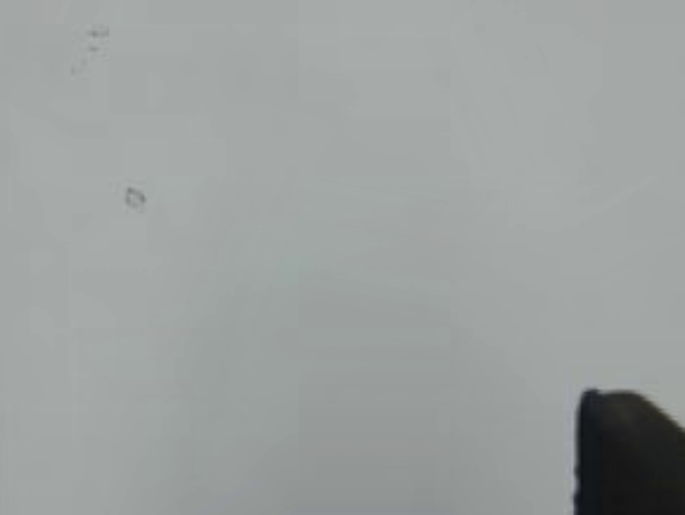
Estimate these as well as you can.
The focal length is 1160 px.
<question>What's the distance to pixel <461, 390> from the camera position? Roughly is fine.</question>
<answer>0.39m.</answer>
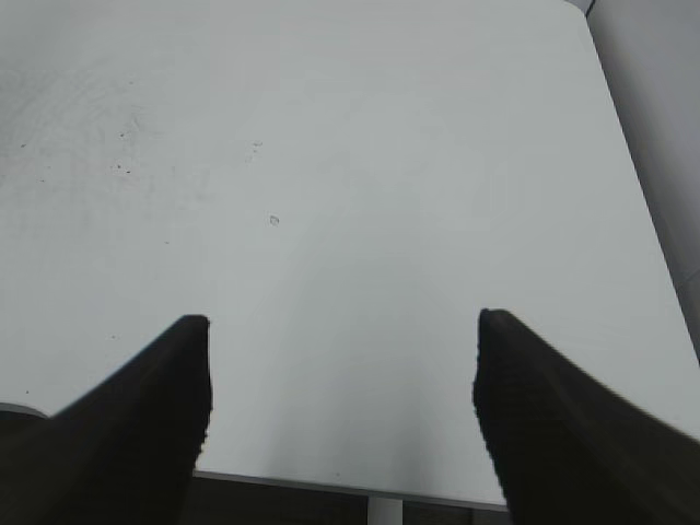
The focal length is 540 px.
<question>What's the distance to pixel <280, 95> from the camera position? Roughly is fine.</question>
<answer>0.50m.</answer>
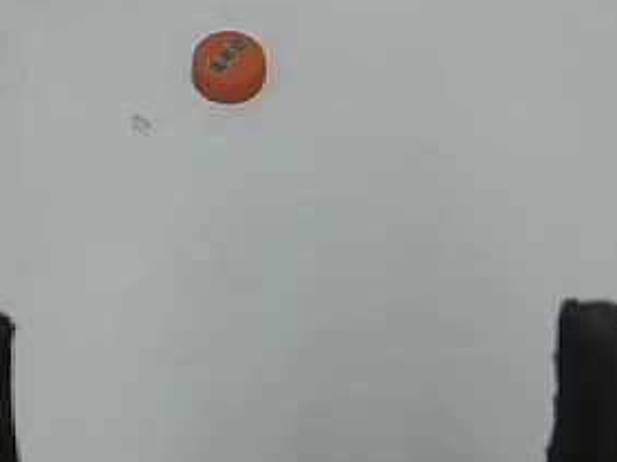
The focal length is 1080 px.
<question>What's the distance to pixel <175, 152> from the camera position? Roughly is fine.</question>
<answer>0.41m.</answer>
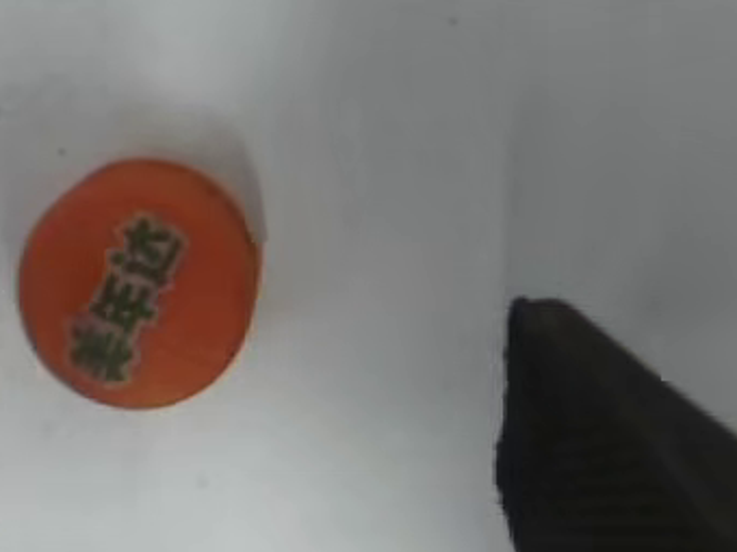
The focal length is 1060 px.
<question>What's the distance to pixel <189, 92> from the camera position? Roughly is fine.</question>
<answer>0.13m.</answer>
